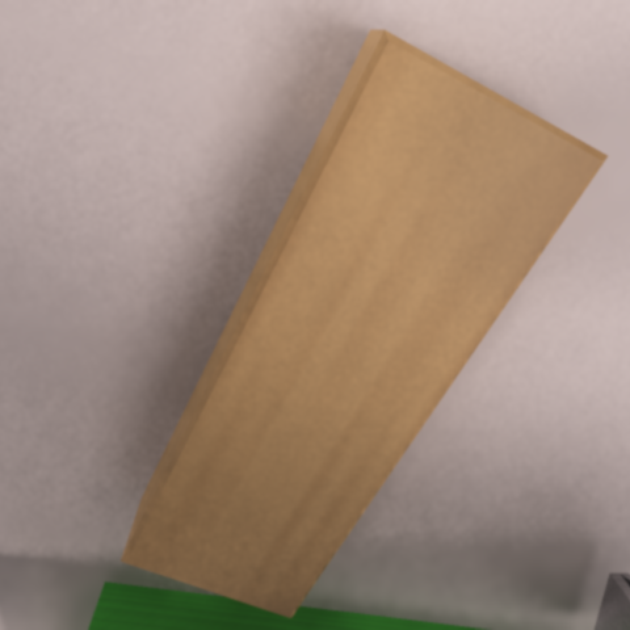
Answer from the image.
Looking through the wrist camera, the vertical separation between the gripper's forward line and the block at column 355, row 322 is 0.06 m up.
